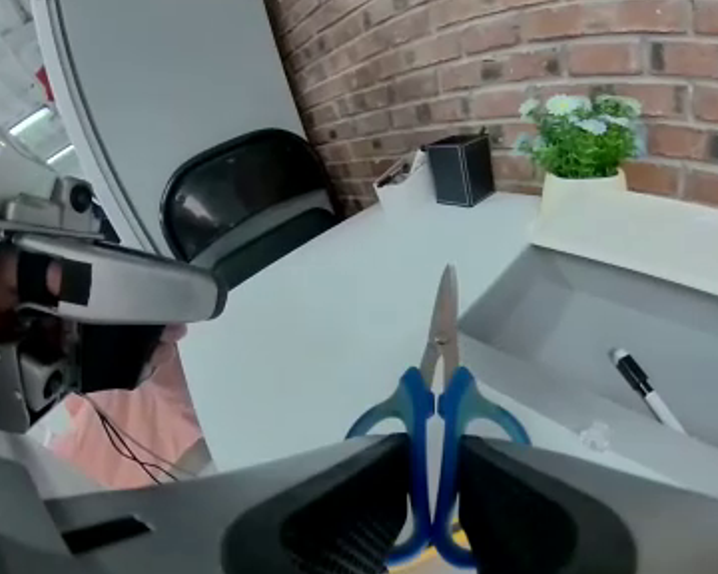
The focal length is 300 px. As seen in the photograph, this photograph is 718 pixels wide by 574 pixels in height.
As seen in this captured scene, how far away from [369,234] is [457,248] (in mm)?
193

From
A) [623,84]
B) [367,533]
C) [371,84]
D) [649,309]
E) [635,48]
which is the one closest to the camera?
[367,533]

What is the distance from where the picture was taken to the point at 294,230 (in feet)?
2.780

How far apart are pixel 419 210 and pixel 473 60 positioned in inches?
11.60

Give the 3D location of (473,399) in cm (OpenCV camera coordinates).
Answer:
(4.6, 4.8, 11.4)

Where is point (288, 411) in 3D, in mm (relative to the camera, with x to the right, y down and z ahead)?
(-70, 116, 281)

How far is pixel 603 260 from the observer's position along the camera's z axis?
18.9cm

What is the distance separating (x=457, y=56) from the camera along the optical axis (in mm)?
447

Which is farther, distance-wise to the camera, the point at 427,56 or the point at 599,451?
the point at 427,56

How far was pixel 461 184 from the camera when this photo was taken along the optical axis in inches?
19.49

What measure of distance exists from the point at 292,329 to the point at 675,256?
1.344ft

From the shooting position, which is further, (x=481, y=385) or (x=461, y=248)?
(x=461, y=248)

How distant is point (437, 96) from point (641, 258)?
0.515m

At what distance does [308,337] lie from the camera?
36.4cm

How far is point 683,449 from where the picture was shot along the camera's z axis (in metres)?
0.084

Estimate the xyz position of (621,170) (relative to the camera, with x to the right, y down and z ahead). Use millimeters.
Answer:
(340, -164, 290)

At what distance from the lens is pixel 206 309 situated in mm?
142

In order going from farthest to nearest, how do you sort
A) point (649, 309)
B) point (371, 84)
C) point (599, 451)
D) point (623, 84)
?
point (371, 84)
point (623, 84)
point (649, 309)
point (599, 451)

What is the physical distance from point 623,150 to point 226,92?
33.17 inches

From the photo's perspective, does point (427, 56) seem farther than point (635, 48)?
Yes

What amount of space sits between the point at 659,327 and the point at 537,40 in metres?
0.446

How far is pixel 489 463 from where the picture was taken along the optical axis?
0.254 feet

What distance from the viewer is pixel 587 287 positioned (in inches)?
9.04
